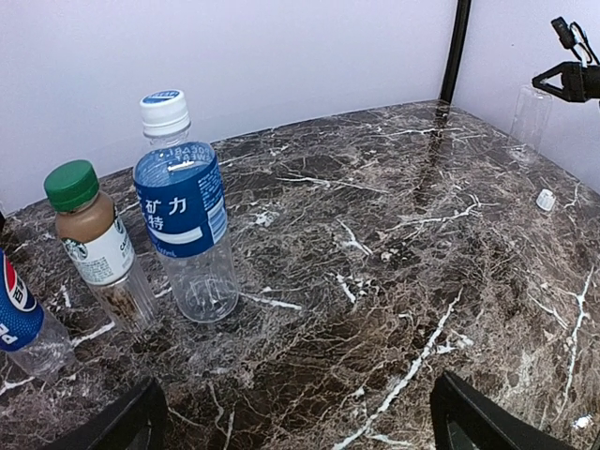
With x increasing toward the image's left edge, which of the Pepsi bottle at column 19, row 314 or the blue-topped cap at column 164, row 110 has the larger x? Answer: the Pepsi bottle
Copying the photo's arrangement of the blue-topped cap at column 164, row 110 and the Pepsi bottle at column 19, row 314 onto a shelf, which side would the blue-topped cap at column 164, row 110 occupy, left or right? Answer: right
